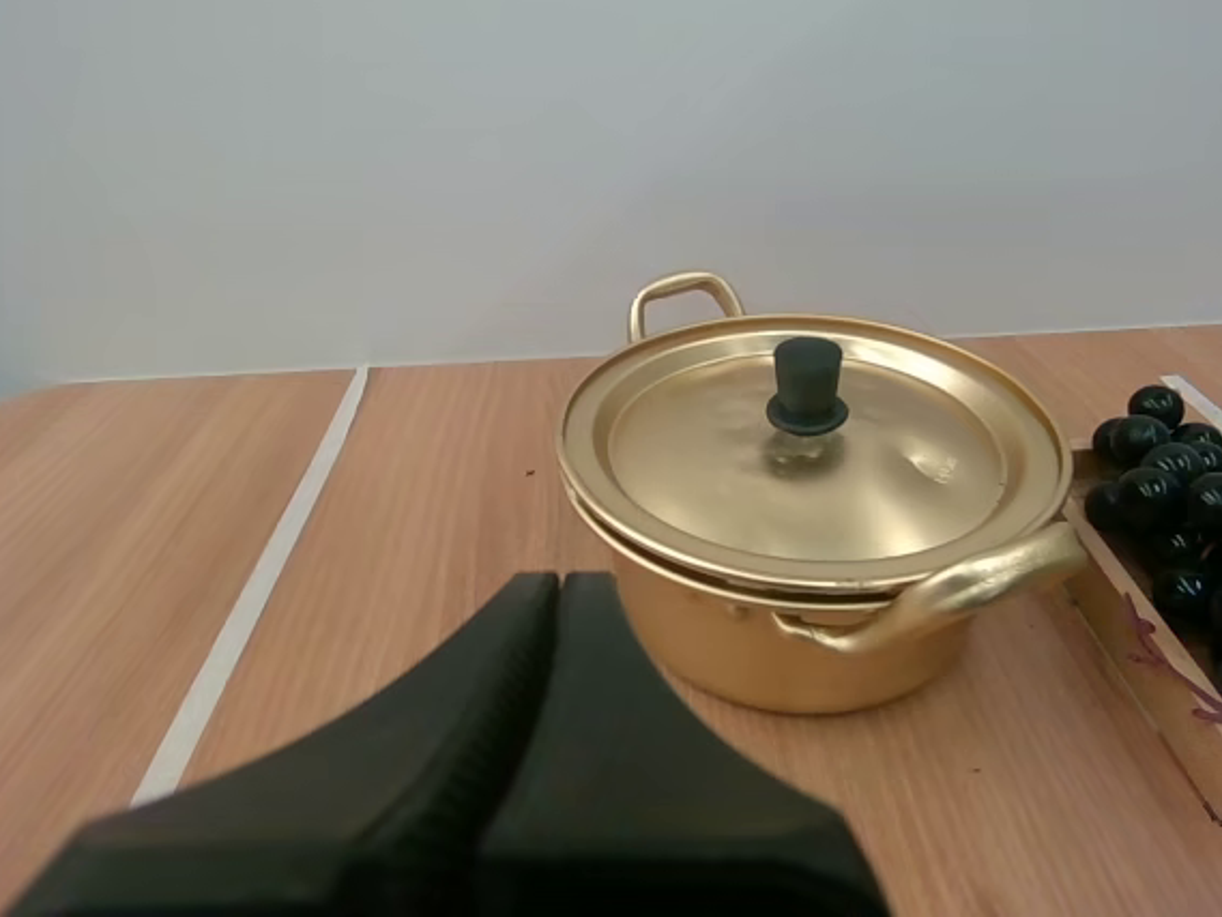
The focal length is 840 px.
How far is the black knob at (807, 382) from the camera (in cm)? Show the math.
True size ≈ 3.2 cm
Edge pixels: (807, 338), (807, 434)
Size in pixels = 434 - 338 = 96 px
Depth = focal length · true size / size in pixels = 840 · 3.2 / 96 = 28.0 cm
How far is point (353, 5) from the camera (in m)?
0.394
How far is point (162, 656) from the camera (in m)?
0.304
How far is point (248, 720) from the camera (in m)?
0.278
